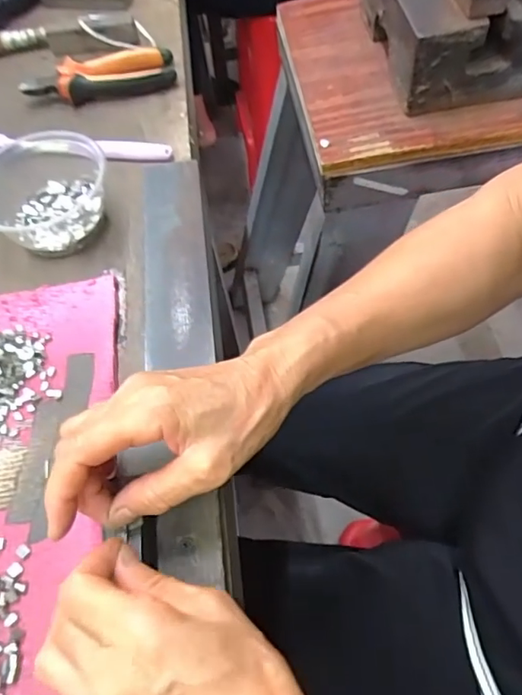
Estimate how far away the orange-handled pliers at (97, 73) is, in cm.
53.2
